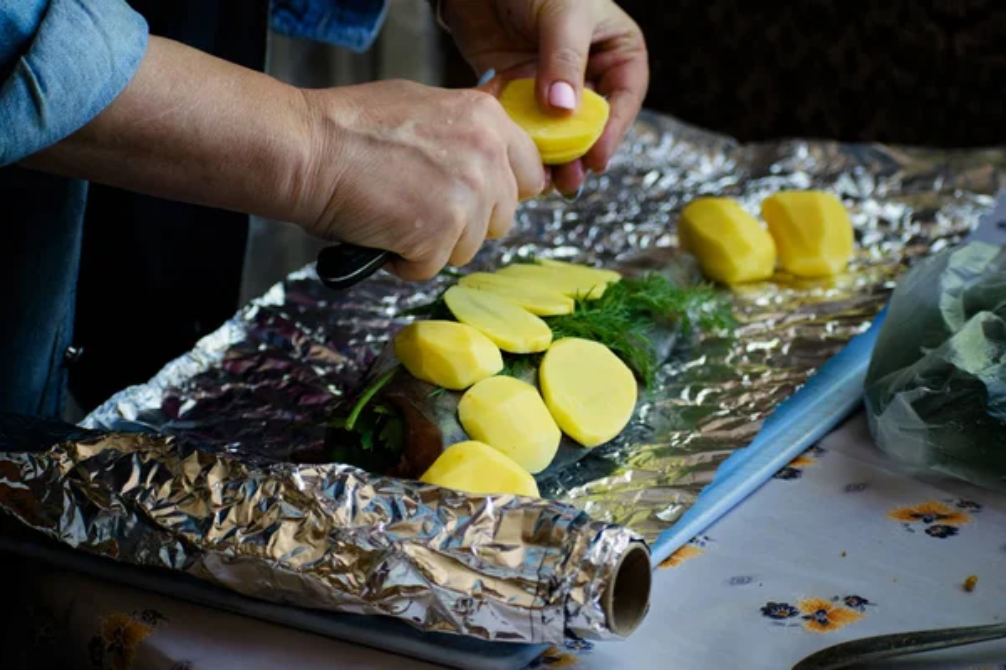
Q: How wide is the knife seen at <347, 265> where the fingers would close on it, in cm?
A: 2
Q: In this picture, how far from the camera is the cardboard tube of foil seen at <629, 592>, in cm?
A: 77
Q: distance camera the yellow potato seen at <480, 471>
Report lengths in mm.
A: 843
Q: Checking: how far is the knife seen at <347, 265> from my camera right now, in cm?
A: 88
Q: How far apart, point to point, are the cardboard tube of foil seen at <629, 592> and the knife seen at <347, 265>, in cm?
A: 23
